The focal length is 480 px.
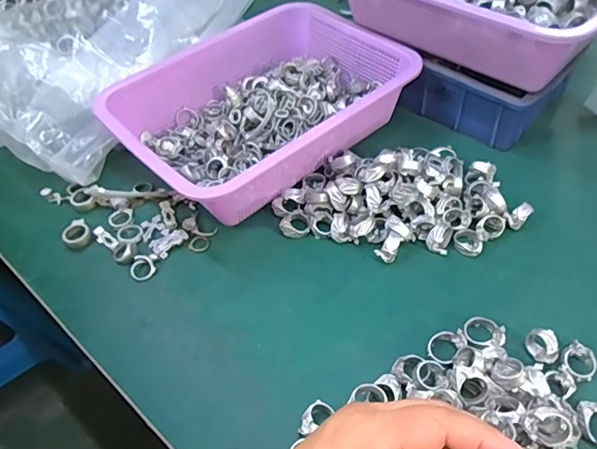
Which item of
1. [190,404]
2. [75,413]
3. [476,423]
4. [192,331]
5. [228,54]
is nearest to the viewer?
[476,423]

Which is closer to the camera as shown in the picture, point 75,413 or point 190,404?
point 190,404

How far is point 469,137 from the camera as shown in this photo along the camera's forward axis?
21.39 inches

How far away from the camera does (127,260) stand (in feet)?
1.531

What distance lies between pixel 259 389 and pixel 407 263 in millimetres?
174

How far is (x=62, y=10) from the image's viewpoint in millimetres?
610

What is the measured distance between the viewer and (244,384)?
37.8 centimetres

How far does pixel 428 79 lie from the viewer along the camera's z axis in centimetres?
53.7

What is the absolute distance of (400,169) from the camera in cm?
47.3

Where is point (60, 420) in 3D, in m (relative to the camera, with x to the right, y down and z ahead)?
(-0.557, 0.464, 1.144)

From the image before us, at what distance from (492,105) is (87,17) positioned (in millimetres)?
482

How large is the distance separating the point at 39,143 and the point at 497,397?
0.491 m

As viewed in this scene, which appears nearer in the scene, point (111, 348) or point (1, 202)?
point (111, 348)

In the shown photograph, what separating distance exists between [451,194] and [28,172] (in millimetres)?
461

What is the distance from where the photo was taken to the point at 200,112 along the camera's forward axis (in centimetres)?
58.2

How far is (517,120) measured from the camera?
0.487m

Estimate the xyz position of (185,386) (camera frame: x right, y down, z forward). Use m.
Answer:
(-0.089, 0.130, 0.381)

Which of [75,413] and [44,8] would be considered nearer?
[44,8]

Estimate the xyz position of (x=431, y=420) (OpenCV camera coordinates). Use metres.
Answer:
(0.059, 0.086, 0.201)

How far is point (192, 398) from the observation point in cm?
37.5

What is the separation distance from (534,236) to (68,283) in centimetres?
44.4

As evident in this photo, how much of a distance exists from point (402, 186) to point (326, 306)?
14.2 cm

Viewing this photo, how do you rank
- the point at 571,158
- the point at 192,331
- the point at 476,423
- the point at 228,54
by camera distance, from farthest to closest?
the point at 228,54, the point at 571,158, the point at 192,331, the point at 476,423
